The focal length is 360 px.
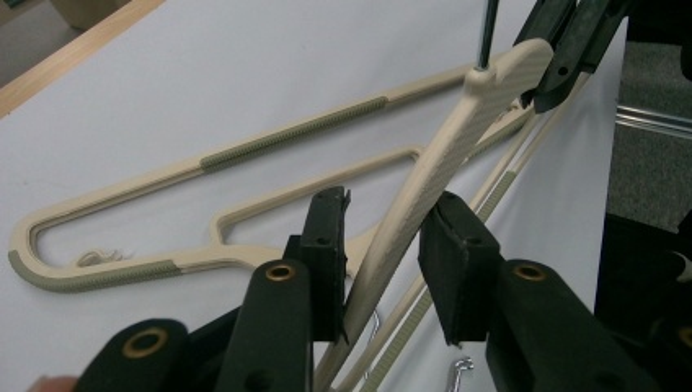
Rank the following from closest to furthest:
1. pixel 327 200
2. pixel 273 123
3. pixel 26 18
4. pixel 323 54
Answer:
pixel 327 200, pixel 273 123, pixel 323 54, pixel 26 18

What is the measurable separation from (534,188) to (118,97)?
0.365 m

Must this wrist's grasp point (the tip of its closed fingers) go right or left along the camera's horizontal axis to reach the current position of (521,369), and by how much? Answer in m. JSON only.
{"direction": "right", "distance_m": 0.023}

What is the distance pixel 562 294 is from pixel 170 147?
29.3 cm

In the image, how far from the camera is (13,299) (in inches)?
8.76

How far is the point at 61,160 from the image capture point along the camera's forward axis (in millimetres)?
290

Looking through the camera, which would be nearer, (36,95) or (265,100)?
(265,100)

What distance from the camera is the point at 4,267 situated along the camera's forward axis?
237mm

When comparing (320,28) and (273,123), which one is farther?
(320,28)

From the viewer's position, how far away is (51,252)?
9.45 inches

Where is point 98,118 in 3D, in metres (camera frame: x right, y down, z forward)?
(-0.224, -0.070, 0.318)

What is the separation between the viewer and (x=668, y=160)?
3.179ft

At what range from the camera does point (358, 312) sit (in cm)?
9.0

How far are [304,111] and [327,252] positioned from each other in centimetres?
23.5

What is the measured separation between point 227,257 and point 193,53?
250mm

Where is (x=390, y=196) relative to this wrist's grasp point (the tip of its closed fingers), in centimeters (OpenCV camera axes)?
(2.0, -0.7, 12.6)

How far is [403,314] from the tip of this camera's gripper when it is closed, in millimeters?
101

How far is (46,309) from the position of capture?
0.216m

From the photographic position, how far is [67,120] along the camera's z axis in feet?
1.049

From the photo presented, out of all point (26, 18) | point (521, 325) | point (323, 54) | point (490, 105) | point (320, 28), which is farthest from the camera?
point (26, 18)

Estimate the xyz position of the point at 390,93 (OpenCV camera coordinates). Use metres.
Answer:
(0.036, -0.082, 0.283)

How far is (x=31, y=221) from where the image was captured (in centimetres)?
24.7

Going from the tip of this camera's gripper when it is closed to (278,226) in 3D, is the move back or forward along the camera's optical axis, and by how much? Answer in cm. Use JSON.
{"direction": "forward", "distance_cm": 12.1}

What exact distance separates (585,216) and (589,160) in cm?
4.7

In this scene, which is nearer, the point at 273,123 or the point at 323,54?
the point at 273,123

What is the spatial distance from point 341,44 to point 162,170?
203mm

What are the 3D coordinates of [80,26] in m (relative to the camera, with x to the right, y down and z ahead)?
(-1.245, -0.793, 1.645)
